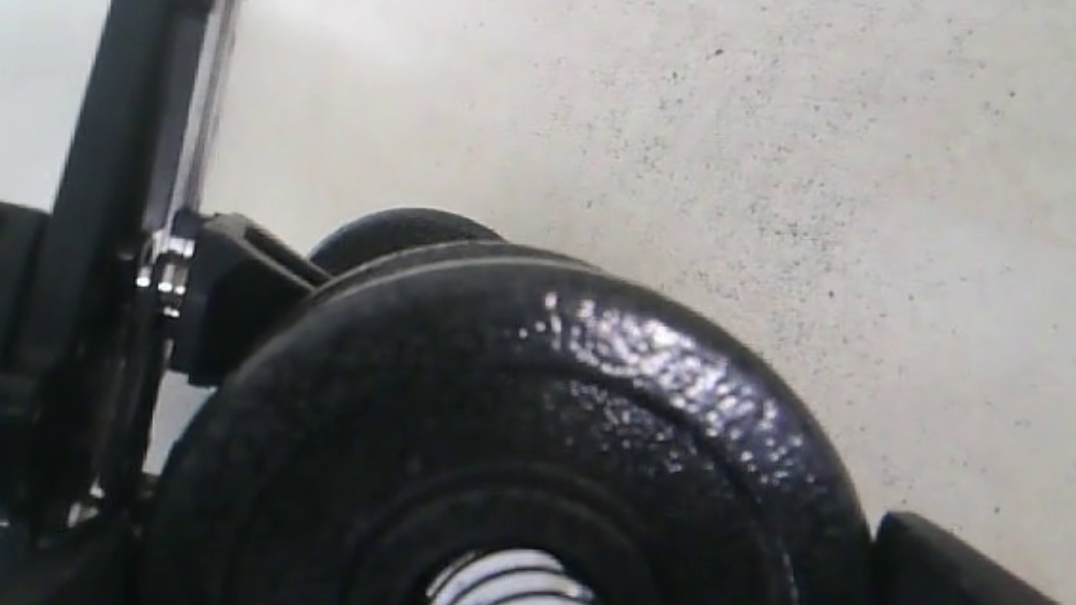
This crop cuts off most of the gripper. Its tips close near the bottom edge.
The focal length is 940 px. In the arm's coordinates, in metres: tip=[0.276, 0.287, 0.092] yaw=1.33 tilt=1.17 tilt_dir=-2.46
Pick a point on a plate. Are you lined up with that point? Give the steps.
Plate: at (495, 481)
Where the gripper would land, going straight down: (507, 575)
Offset right in the image ≈ 0.013 m
Offset up in the image ≈ 0.010 m
Image right, in the arm's axes = (cos(yaw), sin(yaw)) = (cos(1.33), sin(1.33)) = (0.238, 0.971)
Image up, in the arm's axes = (-sin(yaw), cos(yaw)) = (-0.971, 0.238)
Move = offset right · image right + offset up · image up = 0.013 · (0.238, 0.971) + 0.010 · (-0.971, 0.238) = (-0.007, 0.015) m
Target = tip + move = (0.276, 0.287) + (-0.007, 0.015) = (0.269, 0.302) m
Length of the move = √((-0.007)² + 0.015²) = 0.017 m
Lined up (within 0.02 m)? 0.017 < 0.02, so yes
